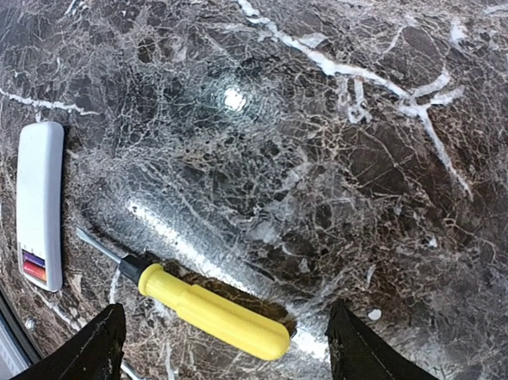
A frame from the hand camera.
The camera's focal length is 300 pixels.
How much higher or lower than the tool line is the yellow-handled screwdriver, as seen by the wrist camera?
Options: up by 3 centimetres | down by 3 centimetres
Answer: down by 3 centimetres
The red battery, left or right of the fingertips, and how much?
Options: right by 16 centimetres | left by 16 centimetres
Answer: left by 16 centimetres
